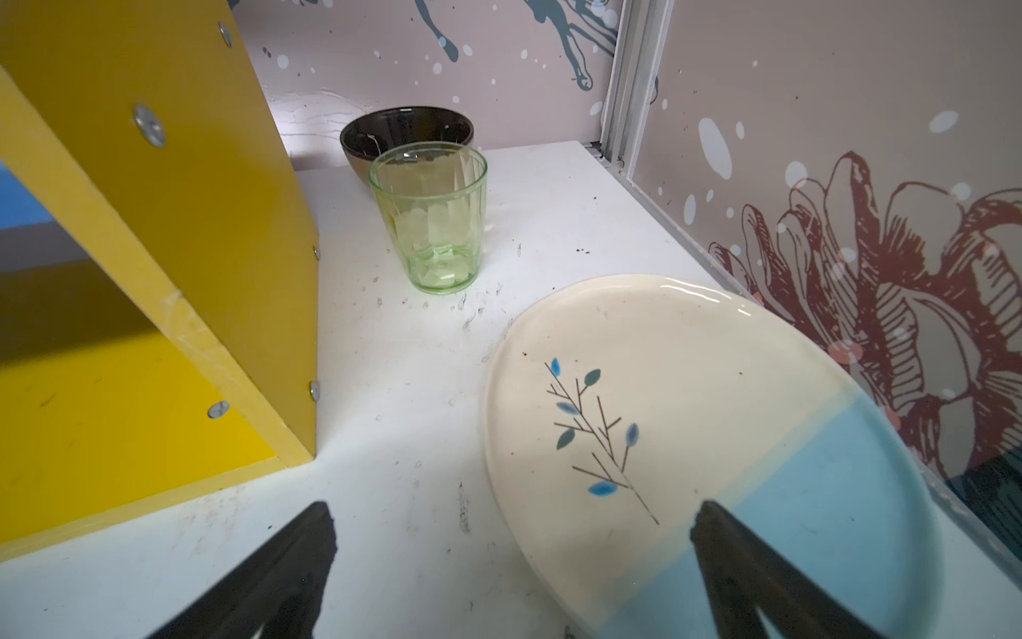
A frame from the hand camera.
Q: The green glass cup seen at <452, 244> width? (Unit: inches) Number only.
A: 2.4
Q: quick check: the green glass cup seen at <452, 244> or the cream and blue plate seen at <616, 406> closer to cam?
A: cream and blue plate
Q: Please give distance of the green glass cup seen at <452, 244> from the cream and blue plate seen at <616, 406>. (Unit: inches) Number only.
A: 5.3
